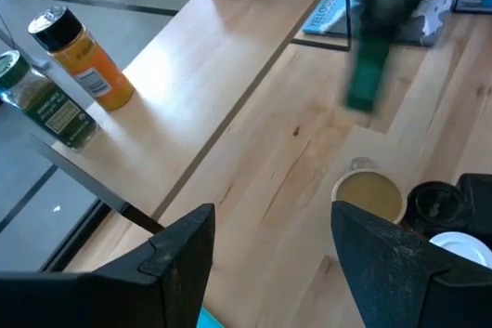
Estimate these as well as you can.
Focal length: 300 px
**If the photo were flipped upside down, which of the black lid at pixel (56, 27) or the green-lidded jar would end up nearer the top edge?**
the green-lidded jar

**Would you agree or disagree that, from the camera's view, the black lid is not on the gripper's right?**
agree

**If the black lid slid sideways at a constant speed, which way, right or left, would get it out of the photo later?**
right

